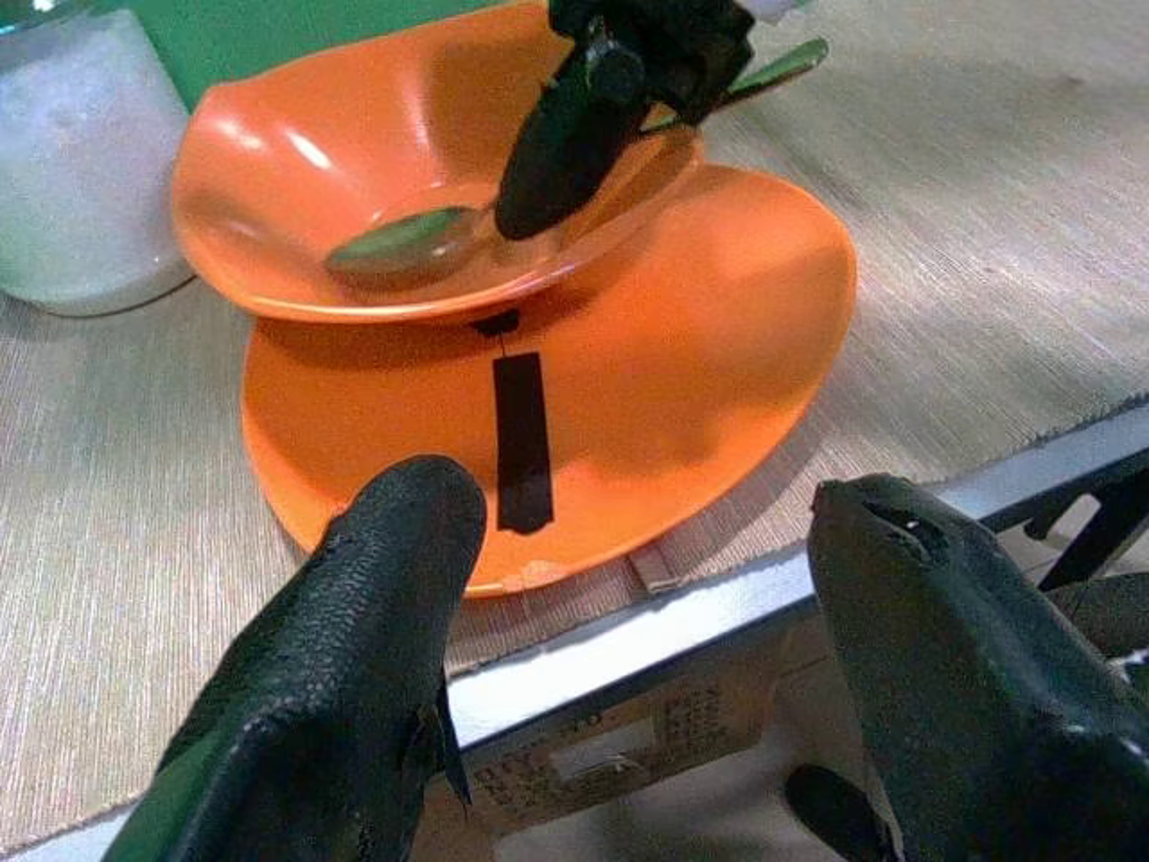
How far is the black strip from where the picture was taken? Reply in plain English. Around 240 mm.
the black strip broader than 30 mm no
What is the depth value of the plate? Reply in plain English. About 250 mm from the camera.
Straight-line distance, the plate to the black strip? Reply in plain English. roughly 66 mm
